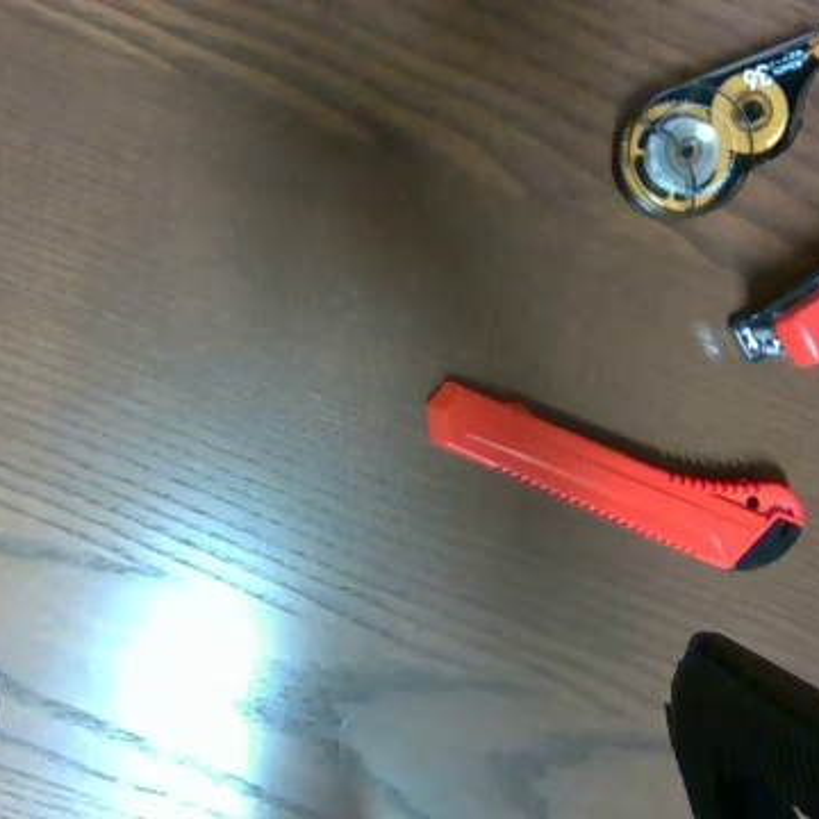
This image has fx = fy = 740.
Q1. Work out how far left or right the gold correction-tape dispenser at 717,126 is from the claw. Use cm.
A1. right 14cm

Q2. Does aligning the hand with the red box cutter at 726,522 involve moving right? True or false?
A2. true

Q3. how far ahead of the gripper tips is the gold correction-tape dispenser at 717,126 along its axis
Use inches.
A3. 8in

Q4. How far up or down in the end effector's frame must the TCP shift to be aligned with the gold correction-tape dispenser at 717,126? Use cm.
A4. up 5cm

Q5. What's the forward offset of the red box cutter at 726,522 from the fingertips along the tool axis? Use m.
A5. 0.16m

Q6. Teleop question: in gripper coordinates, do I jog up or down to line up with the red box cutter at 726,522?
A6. down

